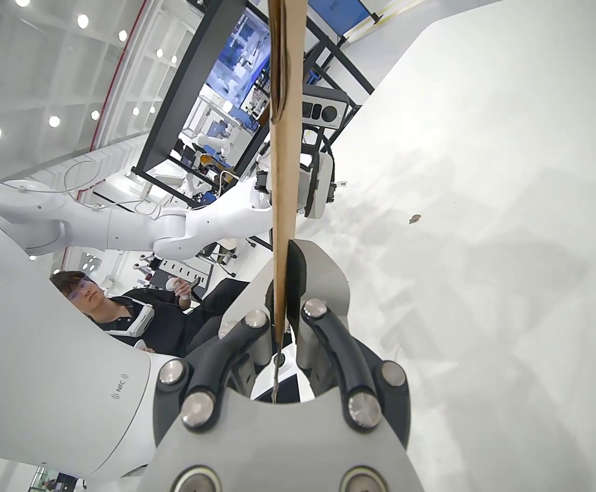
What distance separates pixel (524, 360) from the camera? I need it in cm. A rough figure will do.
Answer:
14 centimeters.
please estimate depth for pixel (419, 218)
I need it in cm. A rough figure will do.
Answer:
26 centimeters.
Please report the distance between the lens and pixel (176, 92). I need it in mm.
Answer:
745 millimeters.
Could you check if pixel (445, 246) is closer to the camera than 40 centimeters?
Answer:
Yep.
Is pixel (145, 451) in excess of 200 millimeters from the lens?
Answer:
Yep.
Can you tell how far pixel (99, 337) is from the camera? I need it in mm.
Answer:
359 millimeters.
